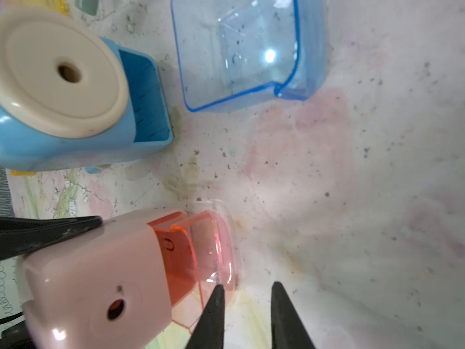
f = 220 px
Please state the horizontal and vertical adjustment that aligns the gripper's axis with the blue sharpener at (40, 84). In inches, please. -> 3.1 left, 3.1 up
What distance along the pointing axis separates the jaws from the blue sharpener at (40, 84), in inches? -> 0.9
